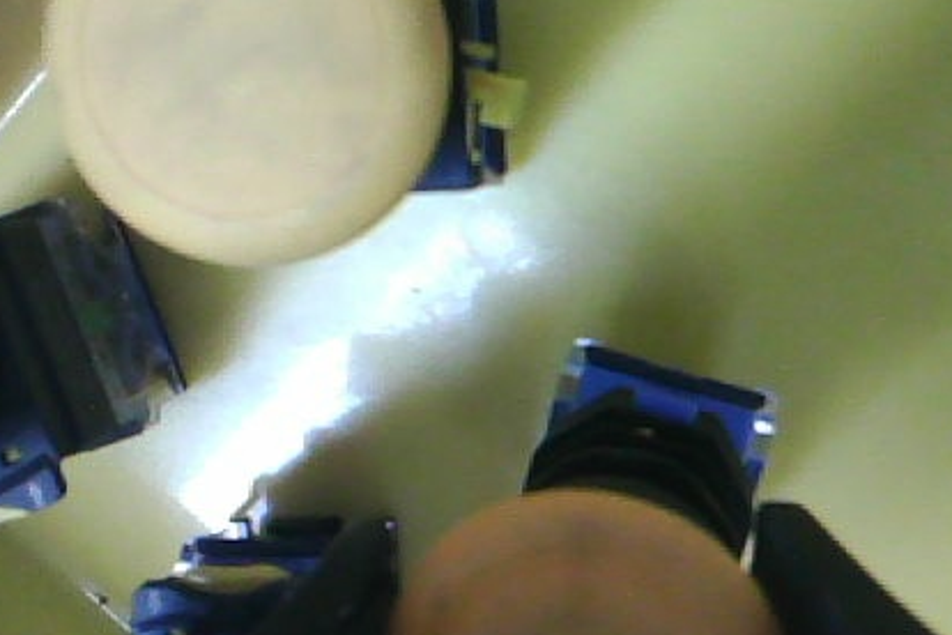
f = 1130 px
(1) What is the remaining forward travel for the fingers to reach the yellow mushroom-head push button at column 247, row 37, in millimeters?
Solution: About 12 mm
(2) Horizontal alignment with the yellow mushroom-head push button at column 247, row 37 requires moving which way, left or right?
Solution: Left
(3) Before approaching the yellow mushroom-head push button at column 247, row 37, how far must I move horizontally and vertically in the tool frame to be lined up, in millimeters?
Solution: 34 mm to the left / 55 mm up
